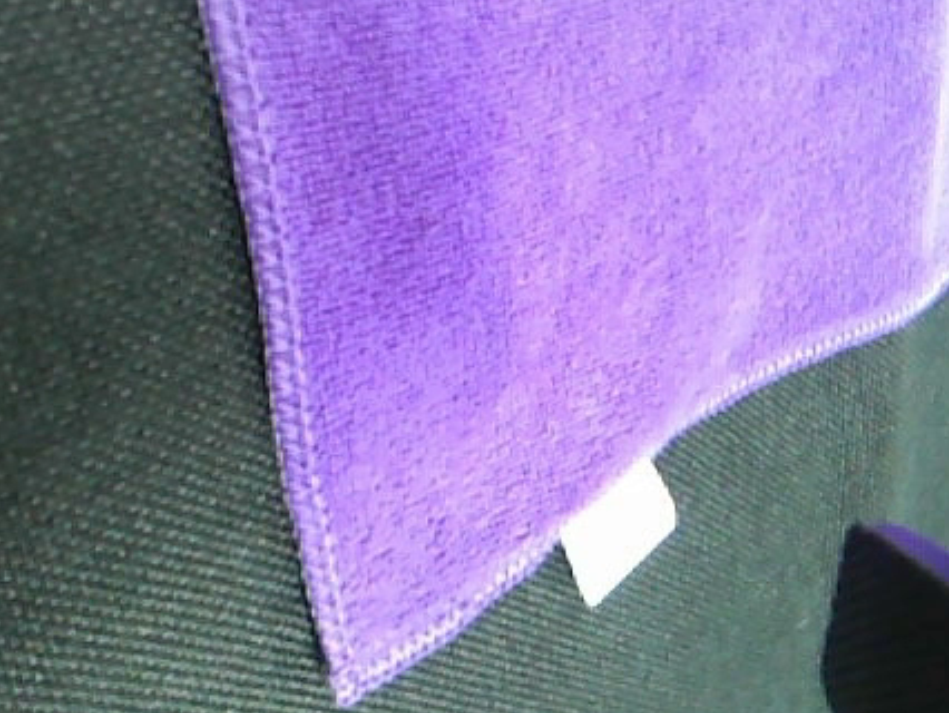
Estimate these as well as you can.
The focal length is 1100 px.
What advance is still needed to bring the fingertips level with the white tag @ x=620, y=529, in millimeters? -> 72mm
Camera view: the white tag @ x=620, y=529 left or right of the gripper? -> right
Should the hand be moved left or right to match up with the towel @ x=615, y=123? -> right
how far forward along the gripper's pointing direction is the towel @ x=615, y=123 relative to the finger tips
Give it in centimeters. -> 6.6cm
